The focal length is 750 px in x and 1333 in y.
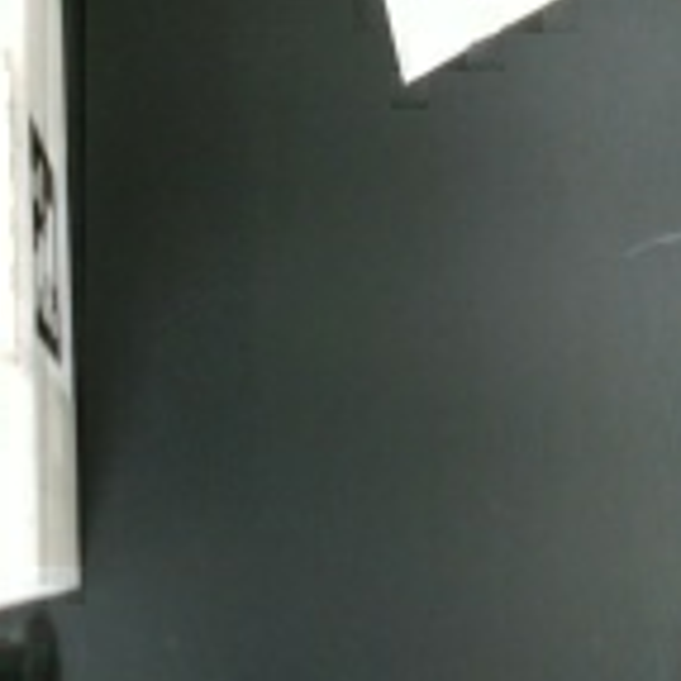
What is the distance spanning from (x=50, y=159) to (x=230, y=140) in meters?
0.035

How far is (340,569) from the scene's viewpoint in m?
0.141

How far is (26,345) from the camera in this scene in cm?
10.6

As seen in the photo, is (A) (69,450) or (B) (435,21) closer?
(A) (69,450)

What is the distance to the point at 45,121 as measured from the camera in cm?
12.4

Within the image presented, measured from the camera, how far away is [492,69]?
6.15 inches

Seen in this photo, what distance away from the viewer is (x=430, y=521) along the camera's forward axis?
0.144 meters

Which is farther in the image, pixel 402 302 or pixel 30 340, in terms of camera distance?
pixel 402 302

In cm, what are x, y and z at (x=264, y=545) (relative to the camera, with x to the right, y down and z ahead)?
(-1.4, 2.1, 13.9)

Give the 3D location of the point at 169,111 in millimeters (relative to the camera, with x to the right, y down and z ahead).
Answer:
(-33, -25, 145)

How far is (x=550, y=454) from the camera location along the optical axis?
149 mm

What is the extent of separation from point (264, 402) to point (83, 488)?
0.034 meters

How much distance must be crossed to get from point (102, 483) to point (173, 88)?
45mm

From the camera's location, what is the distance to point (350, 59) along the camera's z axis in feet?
0.496

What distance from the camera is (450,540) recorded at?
144mm

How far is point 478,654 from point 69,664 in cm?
7.4

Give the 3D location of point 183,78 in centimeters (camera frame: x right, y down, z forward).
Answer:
(-3.1, -2.9, 14.6)

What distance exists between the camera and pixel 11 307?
10.6cm

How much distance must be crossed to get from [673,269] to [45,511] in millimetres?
124

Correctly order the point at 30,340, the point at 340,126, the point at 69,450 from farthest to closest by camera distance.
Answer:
the point at 340,126 → the point at 69,450 → the point at 30,340

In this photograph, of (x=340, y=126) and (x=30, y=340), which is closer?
(x=30, y=340)

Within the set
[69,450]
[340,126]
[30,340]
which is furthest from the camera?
[340,126]

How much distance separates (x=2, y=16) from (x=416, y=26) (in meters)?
0.079
